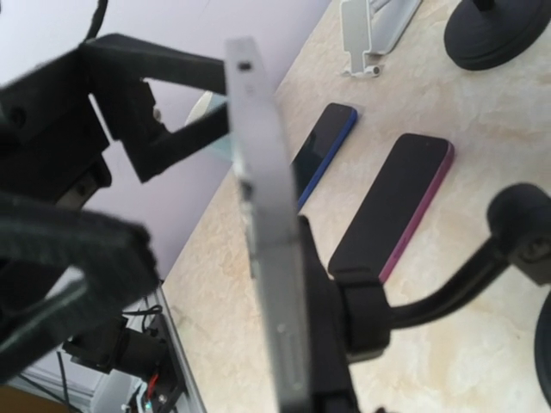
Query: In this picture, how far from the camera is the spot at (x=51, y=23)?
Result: Relative to the camera, the spot at (x=51, y=23) sits at a depth of 62.5 cm.
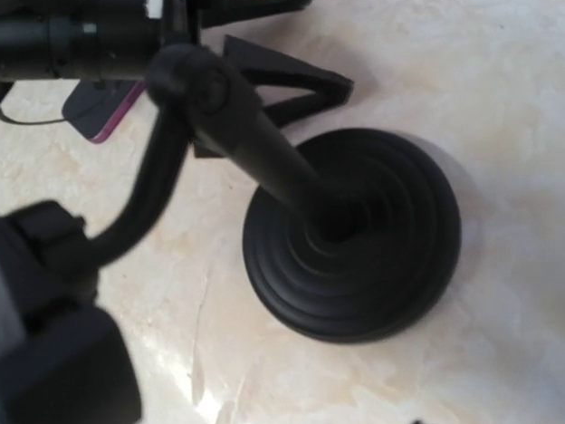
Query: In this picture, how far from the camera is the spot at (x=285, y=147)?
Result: Relative to the camera, the spot at (x=285, y=147) sits at a depth of 15.9 cm.
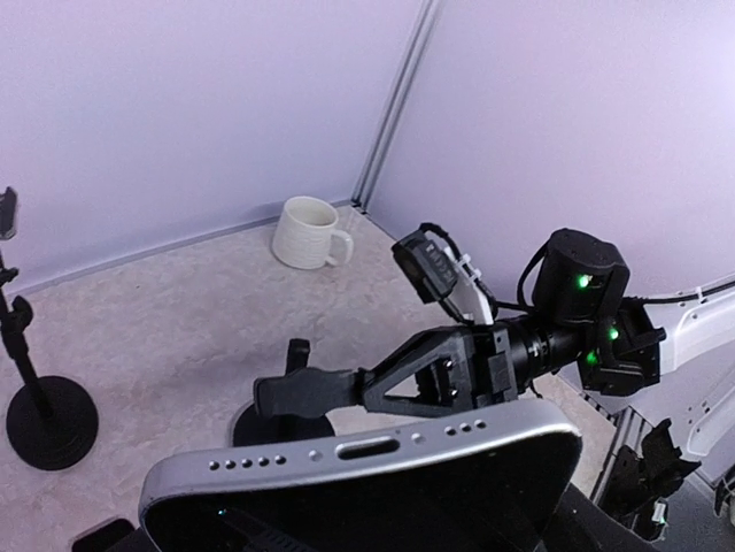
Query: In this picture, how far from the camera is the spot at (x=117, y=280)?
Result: Relative to the camera, the spot at (x=117, y=280) sits at a depth of 50.7 cm.
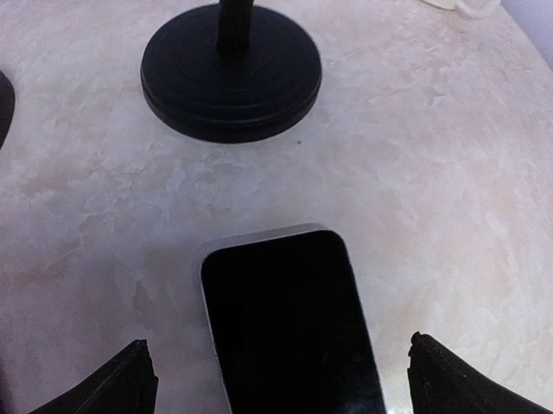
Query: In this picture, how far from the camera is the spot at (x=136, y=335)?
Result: Relative to the camera, the spot at (x=136, y=335) sits at a depth of 12.3 cm.
